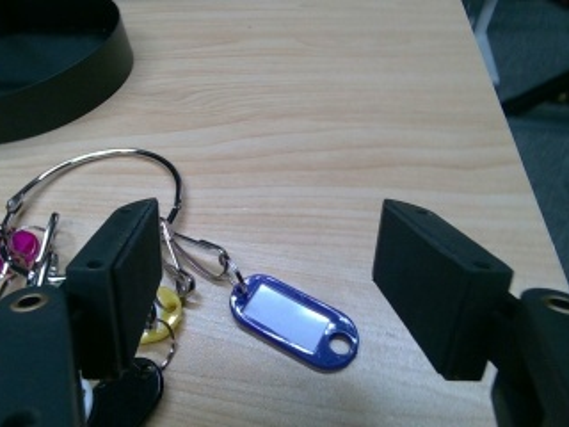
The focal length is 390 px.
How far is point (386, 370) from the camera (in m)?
0.124
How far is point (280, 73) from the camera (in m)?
0.250
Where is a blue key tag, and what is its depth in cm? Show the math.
Position in the image: (292, 319)
Opposite edges: (233, 292), (355, 353)
Apparent size = sqrt((355 - 233)^2 + (353 - 292)^2) = 136 px
Physical size ≈ 4.7 cm
Distance = focal length * physical size / apparent size = 390 * 4.7 / 136 = 13.5 cm
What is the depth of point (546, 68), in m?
1.334
